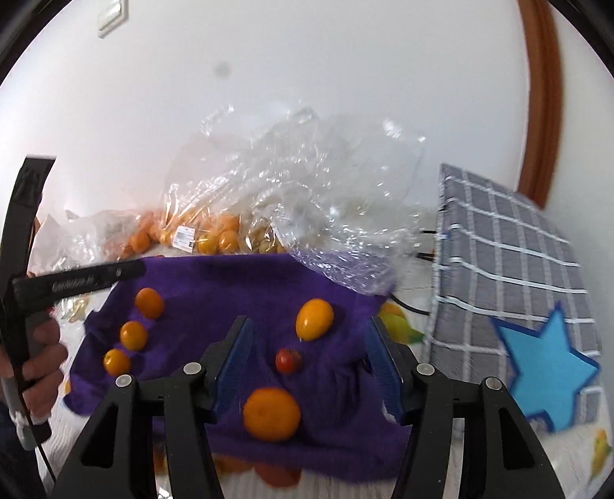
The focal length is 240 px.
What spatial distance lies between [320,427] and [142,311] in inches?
9.32

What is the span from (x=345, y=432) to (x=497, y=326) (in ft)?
0.574

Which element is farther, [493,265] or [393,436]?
[493,265]

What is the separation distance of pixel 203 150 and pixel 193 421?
0.378 metres

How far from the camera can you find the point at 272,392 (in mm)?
155

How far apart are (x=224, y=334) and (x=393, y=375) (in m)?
0.207

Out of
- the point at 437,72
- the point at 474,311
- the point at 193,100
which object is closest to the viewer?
the point at 474,311

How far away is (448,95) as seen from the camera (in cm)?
29.6

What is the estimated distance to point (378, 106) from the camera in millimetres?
330

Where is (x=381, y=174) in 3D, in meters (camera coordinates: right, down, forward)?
(0.071, -0.072, 0.217)

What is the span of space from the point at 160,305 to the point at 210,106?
12.71 inches

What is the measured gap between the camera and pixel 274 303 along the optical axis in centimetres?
26.5

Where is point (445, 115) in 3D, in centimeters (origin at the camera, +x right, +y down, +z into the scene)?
(23.3, -23.0, 32.0)

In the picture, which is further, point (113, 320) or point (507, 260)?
point (113, 320)

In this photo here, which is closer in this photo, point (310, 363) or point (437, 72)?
point (310, 363)

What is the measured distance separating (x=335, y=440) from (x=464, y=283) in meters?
0.184

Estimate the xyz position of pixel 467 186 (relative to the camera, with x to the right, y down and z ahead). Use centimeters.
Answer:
(21.3, -8.6, 26.7)

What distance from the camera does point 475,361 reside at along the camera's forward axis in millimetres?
160

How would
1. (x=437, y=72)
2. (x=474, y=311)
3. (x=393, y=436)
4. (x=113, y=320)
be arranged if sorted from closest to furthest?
(x=393, y=436) → (x=474, y=311) → (x=113, y=320) → (x=437, y=72)

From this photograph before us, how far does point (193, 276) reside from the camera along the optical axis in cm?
29.6

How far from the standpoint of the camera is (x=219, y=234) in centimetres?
34.8

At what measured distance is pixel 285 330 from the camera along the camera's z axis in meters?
0.233

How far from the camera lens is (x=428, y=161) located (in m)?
0.374
